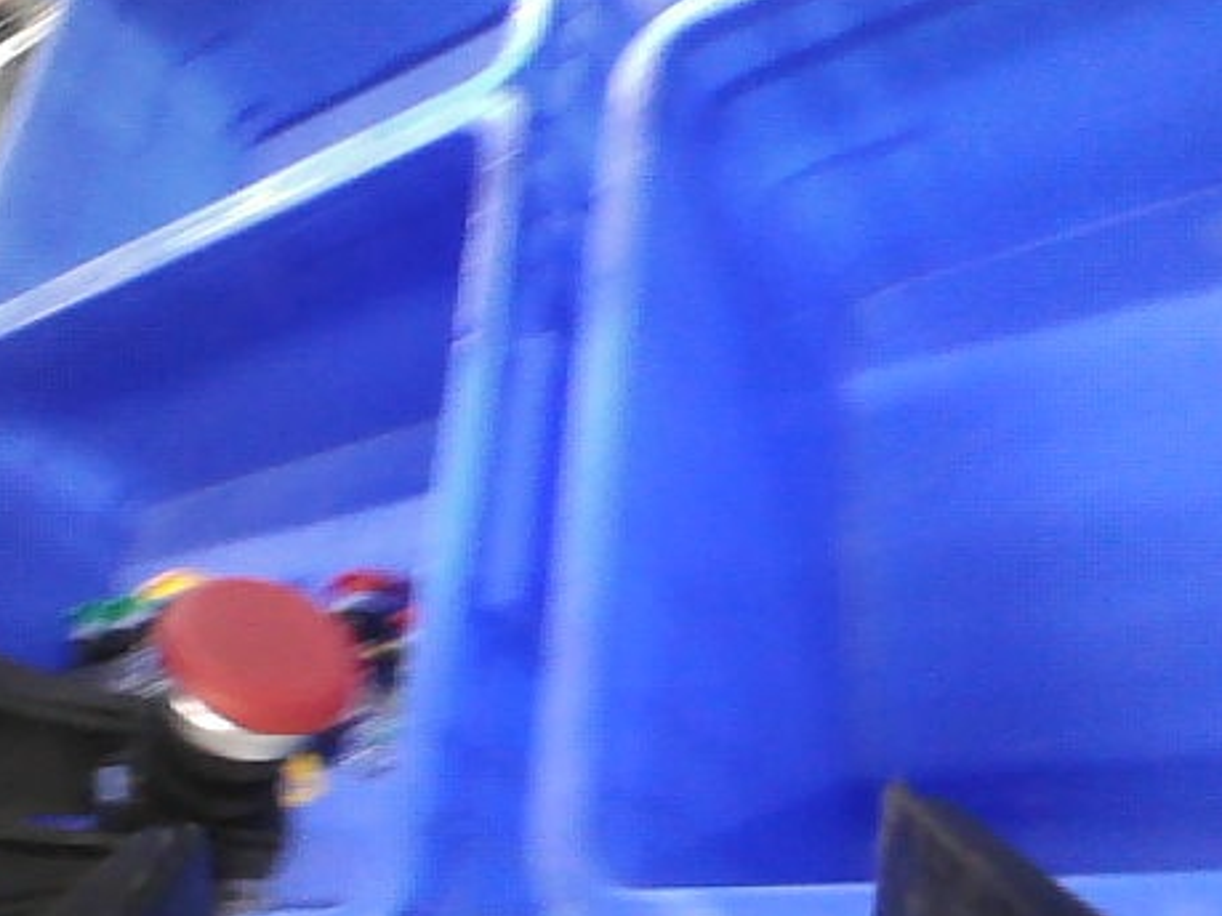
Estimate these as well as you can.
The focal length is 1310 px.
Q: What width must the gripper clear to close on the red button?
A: 1.4 in
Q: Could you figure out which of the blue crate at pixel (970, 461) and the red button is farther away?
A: the blue crate
